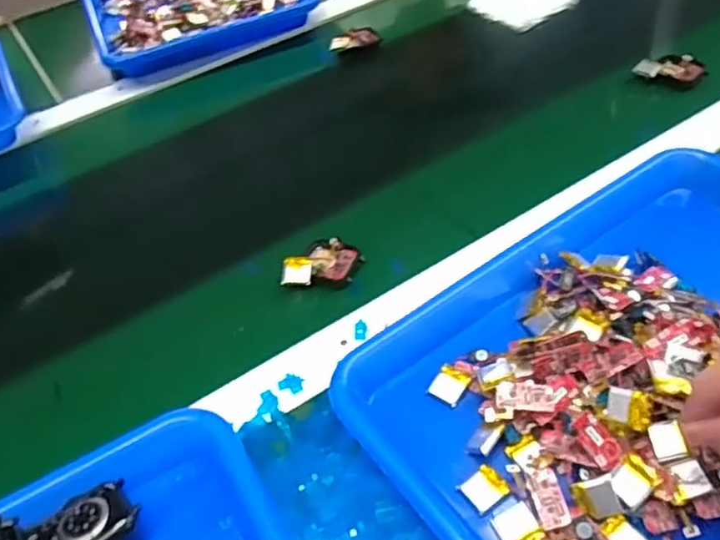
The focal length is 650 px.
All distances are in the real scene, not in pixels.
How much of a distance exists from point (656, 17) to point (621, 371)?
1012 millimetres

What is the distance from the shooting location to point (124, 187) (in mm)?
1135

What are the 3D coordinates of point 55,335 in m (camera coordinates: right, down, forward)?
(-0.551, 0.119, 1.181)

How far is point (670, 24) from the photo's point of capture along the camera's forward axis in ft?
3.680

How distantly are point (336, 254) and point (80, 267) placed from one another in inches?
32.88

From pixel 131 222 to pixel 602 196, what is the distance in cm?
91.8

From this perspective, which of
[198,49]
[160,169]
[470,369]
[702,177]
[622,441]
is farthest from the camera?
[160,169]

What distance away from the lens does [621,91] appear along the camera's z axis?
1.928 feet

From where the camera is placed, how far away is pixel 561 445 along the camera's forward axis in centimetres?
33.8

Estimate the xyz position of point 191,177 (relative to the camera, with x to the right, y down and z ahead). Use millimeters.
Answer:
(-299, -164, 1153)

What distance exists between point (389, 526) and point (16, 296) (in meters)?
1.014

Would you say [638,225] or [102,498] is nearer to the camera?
[102,498]

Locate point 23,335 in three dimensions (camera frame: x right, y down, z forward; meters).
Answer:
(-0.592, 0.115, 1.149)

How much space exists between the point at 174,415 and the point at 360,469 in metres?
0.107

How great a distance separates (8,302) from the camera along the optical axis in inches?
44.63

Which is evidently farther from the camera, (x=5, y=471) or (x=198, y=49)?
(x=198, y=49)

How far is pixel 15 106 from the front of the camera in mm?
612

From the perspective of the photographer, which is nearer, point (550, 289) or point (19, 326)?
point (550, 289)

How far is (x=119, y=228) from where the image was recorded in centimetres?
115.8

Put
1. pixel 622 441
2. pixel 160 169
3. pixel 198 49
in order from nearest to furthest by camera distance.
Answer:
1. pixel 622 441
2. pixel 198 49
3. pixel 160 169

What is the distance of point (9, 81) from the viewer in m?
0.639

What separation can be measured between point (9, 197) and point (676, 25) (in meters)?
1.072

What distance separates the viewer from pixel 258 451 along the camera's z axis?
0.373m
